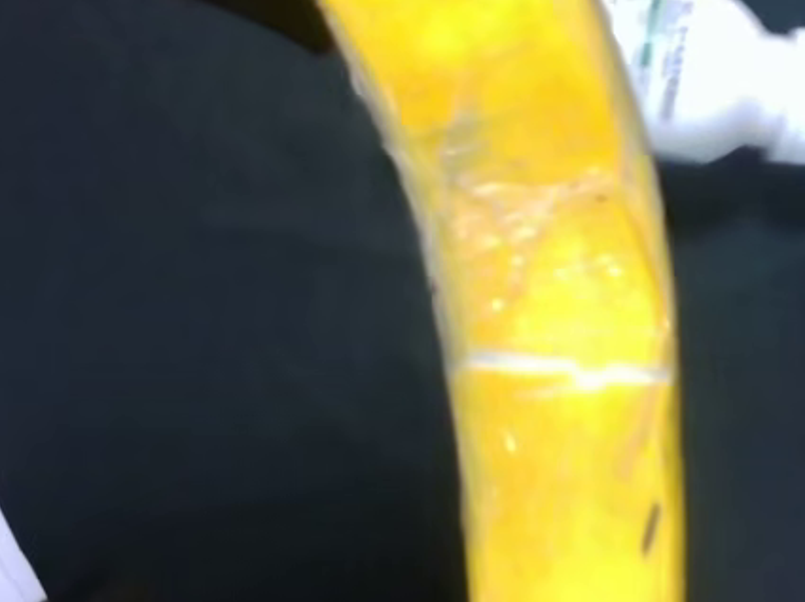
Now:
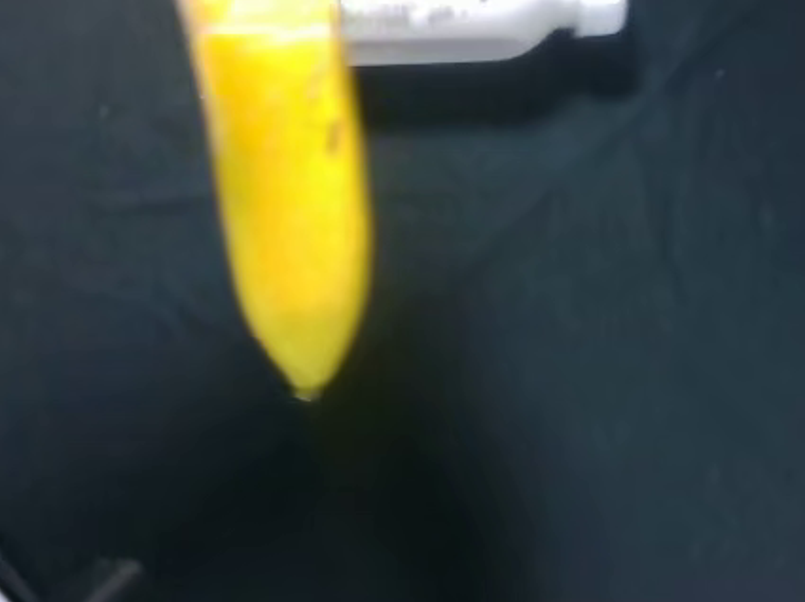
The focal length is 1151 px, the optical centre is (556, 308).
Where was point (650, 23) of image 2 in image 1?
out of view
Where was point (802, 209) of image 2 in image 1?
out of view
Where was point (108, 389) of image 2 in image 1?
[171, 430]
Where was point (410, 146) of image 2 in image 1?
hidden
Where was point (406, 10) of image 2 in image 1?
hidden
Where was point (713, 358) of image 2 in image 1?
out of view
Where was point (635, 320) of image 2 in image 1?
[753, 484]
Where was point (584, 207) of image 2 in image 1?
[727, 340]
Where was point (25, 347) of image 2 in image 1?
[92, 365]
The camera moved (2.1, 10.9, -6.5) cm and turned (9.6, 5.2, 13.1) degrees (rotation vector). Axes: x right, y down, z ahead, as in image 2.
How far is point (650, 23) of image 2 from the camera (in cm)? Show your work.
In image 1: out of view, so can't triangulate
Estimated depth ~ 48.3 cm
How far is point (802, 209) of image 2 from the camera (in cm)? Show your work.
In image 1: out of view, so can't triangulate
Estimated depth ~ 47.1 cm
